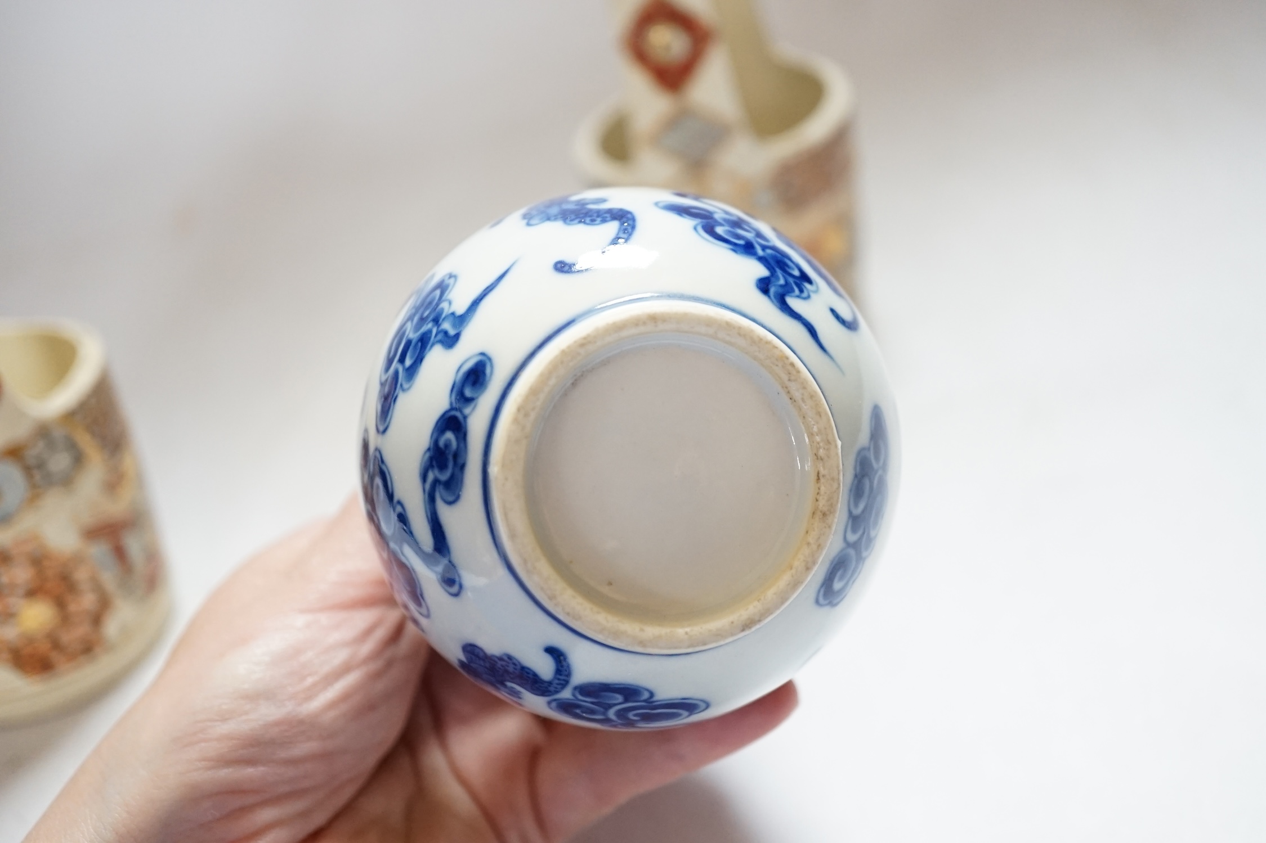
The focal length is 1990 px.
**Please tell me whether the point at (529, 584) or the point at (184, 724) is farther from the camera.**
the point at (184, 724)

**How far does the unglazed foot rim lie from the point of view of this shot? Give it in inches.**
15.7 inches

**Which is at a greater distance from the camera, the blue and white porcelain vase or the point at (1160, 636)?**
the point at (1160, 636)

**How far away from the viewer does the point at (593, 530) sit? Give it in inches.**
16.1 inches

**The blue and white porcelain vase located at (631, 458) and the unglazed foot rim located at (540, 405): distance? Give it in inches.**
0.9 inches

